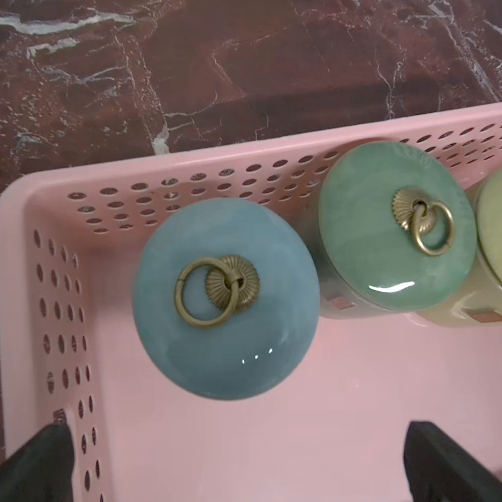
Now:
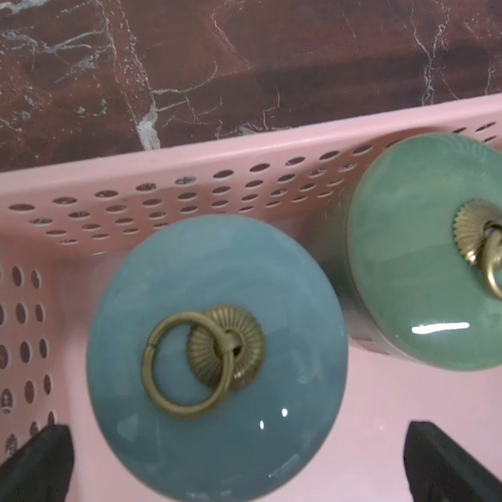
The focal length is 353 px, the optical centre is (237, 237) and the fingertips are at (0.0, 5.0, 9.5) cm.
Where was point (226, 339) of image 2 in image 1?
[233, 274]
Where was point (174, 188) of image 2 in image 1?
[189, 183]
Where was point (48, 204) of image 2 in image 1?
[96, 193]
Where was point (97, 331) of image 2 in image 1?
[142, 274]
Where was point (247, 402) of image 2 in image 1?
[247, 320]
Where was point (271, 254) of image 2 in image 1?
[263, 224]
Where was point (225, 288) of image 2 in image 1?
[231, 244]
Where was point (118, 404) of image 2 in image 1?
[157, 322]
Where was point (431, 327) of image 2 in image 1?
[379, 276]
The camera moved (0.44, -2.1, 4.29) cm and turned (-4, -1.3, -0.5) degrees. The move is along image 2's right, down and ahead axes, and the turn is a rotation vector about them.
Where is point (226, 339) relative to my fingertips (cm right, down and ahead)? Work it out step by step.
Same point in image 1: (233, 274)
Lens distortion: small
Corrected for the turn = (233, 274) rotated by (4, 1.3, 0.5) degrees = (241, 249)
Parallax in y = 249 - 339 = -90 px
Pixels from centre = 249 - 237 = 12 px
Depth = (focal length × move down - pixels from centre × move ahead) / parallax = (353 × (-2.1) - 12 × 4.29) / (-90) = (-741.3 - 51.48) / (-90) = -792.78 / (-90) = 8.8 cm
Right of the camera = (x - centre x) × depth / focal length = (226 - 237) × 8.8 / 353 = -0.3 cm
Down from the camera = (y - centre y) × depth / focal length = (339 - 237) × 8.8 / 353 = 2.5 cm
From the fingertips = (right, down, depth) - fingertips = (-0.3, 2.5, 8.8) - (0.0, 5.0, 9.5) = (-0.3, -2.5, -0.7) cm
Between the fingers? no
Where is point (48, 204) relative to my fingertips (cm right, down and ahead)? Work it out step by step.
Same point in image 1: (96, 193)
Lens distortion: small
Corrected for the turn = (96, 193) rotated by (4, 1.3, 0.5) degrees = (104, 167)
Parallax in x = 104 - 48 = 56 px
Pixels from centre = 104 - 237 = -133 px
Depth = (focal length × move right - pixels from centre × move ahead) / parallax = (353 × 0.44 - (-133) × 4.29) / 56 = (155.32 - (-570.57)) / 56 = 725.89 / 56 = 13.0 cm
Right of the camera = (x - centre x) × depth / focal length = (48 - 237) × 13.0 / 353 = -7.0 cm
Down from the camera = (y - centre y) × depth / focal length = (204 - 237) × 13.0 / 353 = -1.2 cm
From the fingertips = (right, down, depth) - fingertips = (-7.0, -1.2, 13.0) - (0.0, 5.0, 9.5) = (-7.0, -6.2, 3.5) cm
Between the fingers? no
